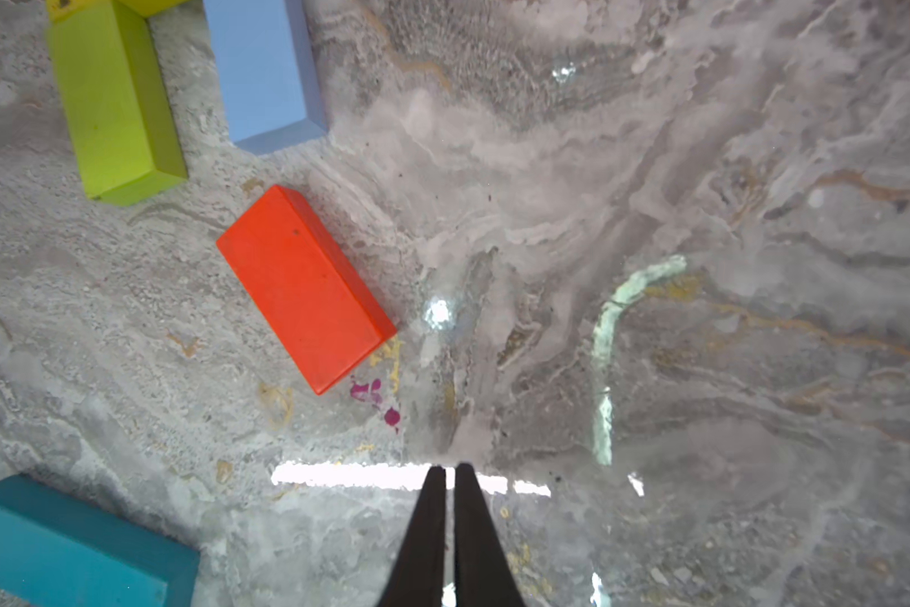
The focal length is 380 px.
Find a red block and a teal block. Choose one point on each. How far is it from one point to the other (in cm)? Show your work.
Red block: pixel (303, 289), depth: about 12.3 cm
Teal block: pixel (74, 550), depth: about 14.0 cm
Gap across the image: about 12.8 cm
Depth gap = 14.0 - 12.3 = 1.7 cm
Straight-line distance = sqrt(gap across the image^2 + depth gap^2) = sqrt(12.8^2 + 1.7^2) = 12.9 cm
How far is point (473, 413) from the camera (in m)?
0.129
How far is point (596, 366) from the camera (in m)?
0.123
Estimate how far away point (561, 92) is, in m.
0.123
